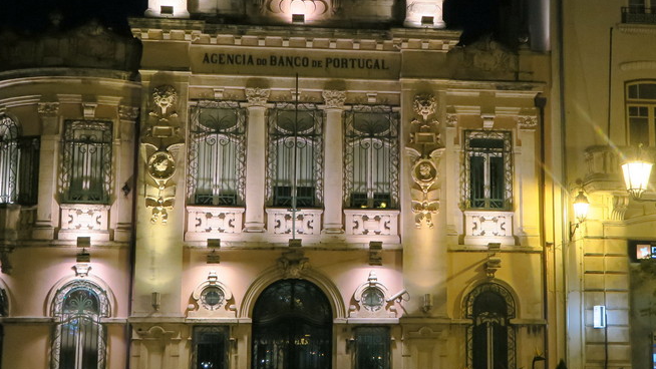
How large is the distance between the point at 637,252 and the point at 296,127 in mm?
9715

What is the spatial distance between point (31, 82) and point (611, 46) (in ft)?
51.8

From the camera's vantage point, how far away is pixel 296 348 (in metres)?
30.2

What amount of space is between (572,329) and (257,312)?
8331 mm

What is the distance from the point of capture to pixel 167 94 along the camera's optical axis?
98.7 ft

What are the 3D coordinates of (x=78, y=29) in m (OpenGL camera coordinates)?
(-6.69, 4.17, -31.00)

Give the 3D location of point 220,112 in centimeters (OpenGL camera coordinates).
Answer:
(-290, 194, -3087)

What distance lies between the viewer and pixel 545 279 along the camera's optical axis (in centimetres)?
3075

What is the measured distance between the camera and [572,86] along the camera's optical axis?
3086cm

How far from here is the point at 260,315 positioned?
99.2 feet

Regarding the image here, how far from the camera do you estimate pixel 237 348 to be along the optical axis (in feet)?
97.8

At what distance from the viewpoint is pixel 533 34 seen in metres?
34.0

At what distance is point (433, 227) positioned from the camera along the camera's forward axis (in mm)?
30274

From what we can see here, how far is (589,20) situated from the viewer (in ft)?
102

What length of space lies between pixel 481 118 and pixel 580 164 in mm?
2983

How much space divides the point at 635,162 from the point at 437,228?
33.8 feet

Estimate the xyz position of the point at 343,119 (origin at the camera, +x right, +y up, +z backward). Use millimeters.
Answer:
(425, 1758, -30895)

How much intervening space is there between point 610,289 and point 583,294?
29.6 inches
